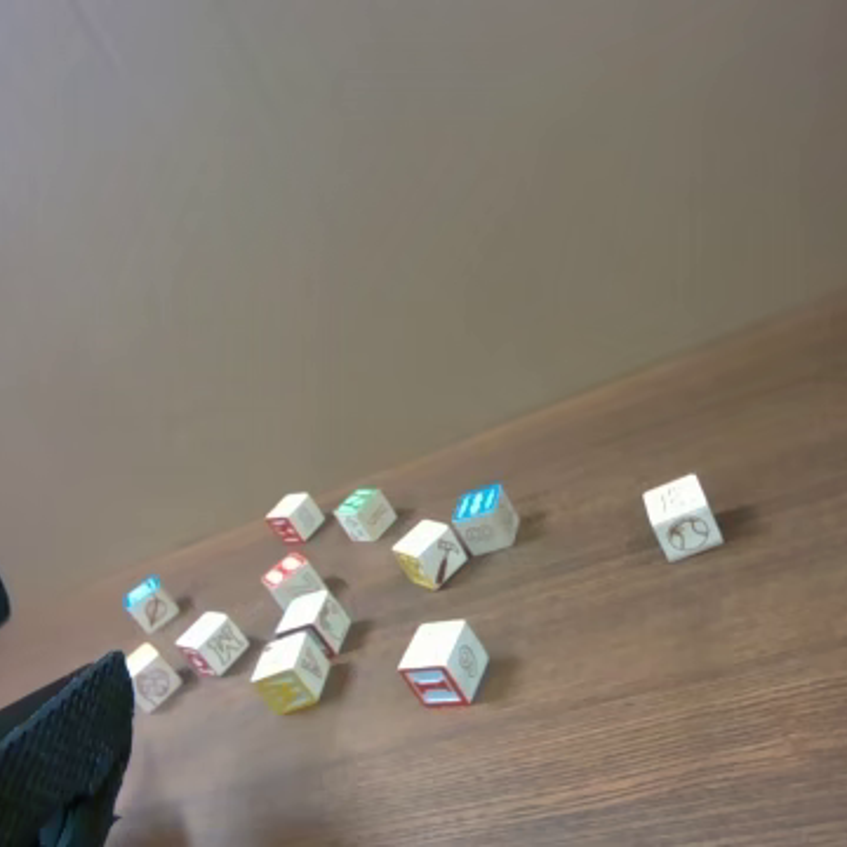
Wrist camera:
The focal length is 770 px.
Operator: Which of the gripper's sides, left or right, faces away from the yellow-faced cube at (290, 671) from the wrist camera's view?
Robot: right
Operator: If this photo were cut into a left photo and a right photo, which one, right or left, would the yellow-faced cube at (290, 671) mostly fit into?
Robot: left
